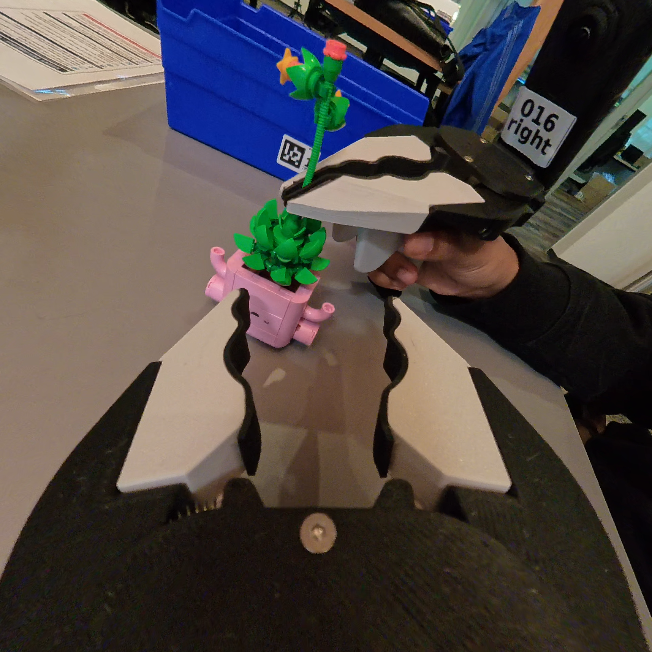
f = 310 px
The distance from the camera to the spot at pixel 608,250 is 2501 mm.
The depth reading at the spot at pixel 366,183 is 137 mm.
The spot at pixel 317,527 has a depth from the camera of 52 mm.
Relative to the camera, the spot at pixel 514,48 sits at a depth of 1473 mm.
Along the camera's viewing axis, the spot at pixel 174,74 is 275 mm out.
